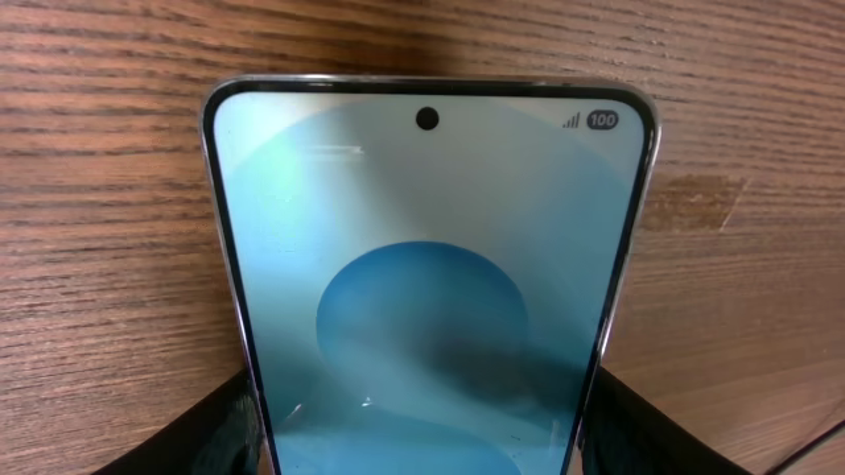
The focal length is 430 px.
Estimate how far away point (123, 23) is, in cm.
6.1
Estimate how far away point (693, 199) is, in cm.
12.2
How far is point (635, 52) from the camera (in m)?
0.094
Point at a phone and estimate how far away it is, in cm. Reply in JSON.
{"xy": [429, 198], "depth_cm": 6.5}
